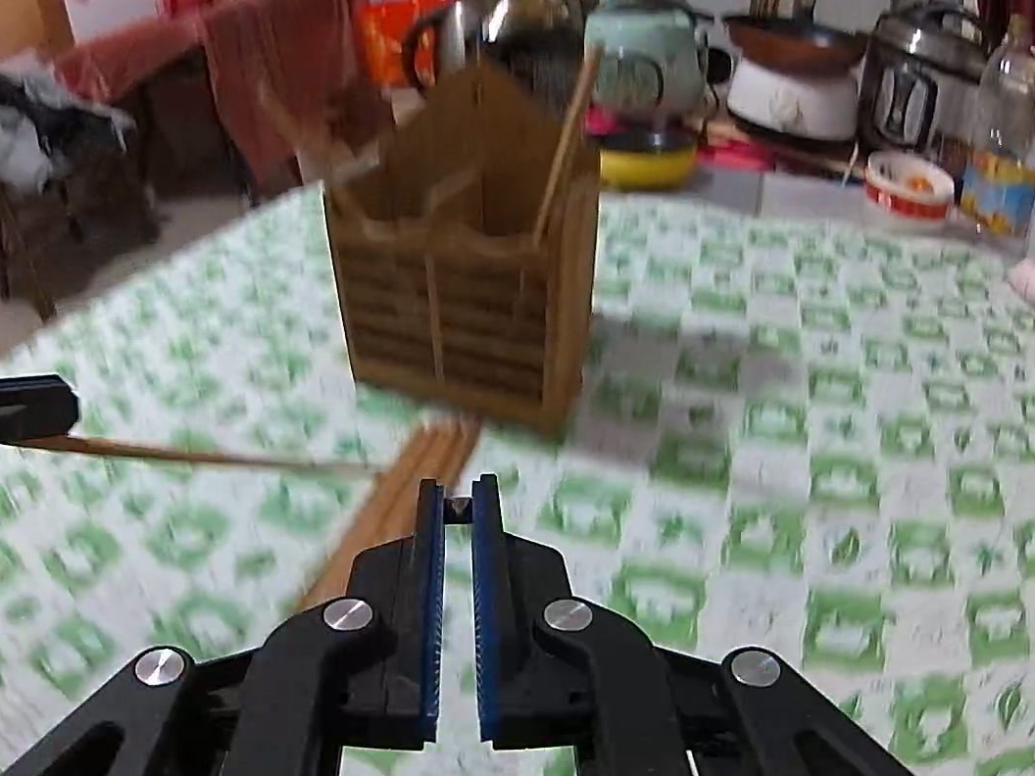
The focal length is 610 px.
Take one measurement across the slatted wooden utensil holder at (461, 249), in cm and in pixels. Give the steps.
Actual size ≈ 20.0 cm
Opposite edges: (461, 72), (461, 408)
Size in pixels = 408 − 72 = 336 px
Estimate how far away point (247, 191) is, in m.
2.02
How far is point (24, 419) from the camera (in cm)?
16.5
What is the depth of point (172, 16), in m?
1.49
